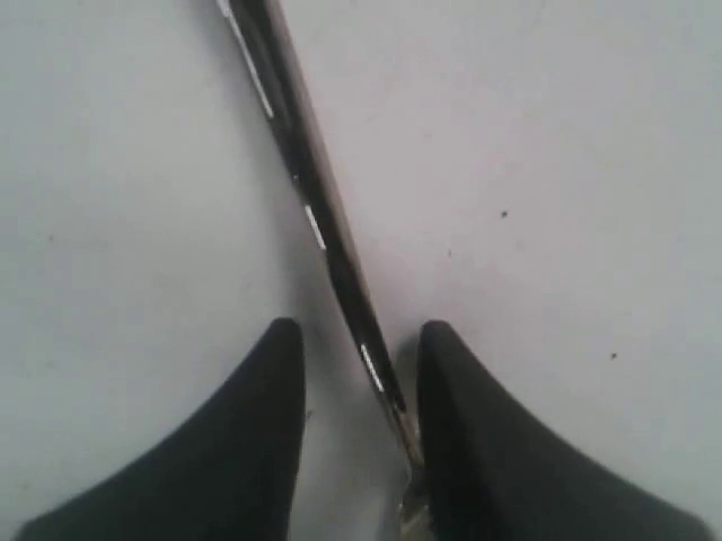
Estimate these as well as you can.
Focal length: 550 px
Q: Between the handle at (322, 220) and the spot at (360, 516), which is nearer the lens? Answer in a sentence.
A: Between the handle at (322, 220) and the spot at (360, 516), the nearer to the camera turns out to be the handle at (322, 220).
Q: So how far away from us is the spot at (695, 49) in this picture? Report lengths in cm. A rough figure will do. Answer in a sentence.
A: Seen from the camera, the spot at (695, 49) lies at a depth of 12 cm.
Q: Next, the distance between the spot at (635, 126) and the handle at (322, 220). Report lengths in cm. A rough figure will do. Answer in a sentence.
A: A straight line from the spot at (635, 126) to the handle at (322, 220) would be 7 cm long.
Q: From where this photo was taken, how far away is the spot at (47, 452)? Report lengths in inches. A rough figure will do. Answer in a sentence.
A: Along the camera's viewing axis, the spot at (47, 452) is 5 in out.
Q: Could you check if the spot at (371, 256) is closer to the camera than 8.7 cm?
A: No.
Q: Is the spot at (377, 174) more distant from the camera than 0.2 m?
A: No.
